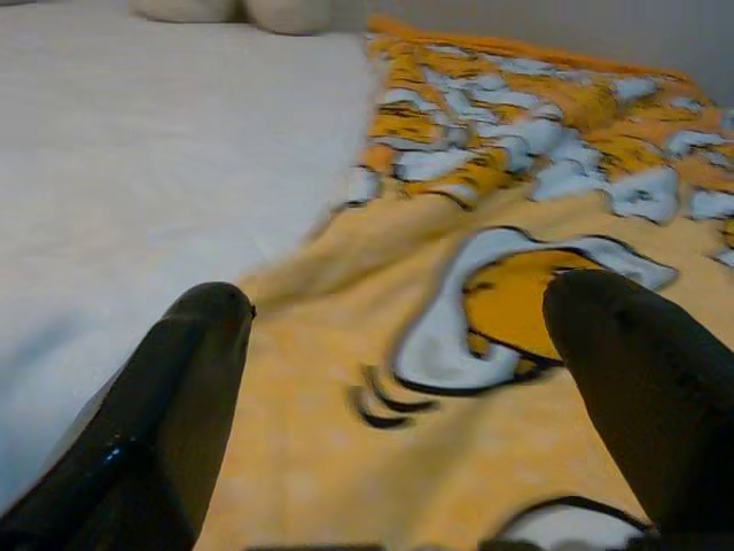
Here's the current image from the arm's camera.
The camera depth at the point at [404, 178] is 47.6 centimeters.
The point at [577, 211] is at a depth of 48.0 centimeters.
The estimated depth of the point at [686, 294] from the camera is 37.8 centimeters.
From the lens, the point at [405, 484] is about 23.6 centimeters away.
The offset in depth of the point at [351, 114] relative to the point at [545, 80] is -19.8 centimeters.
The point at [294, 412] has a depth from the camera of 25.4 centimeters.
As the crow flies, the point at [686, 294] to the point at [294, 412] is 33.1 centimeters.
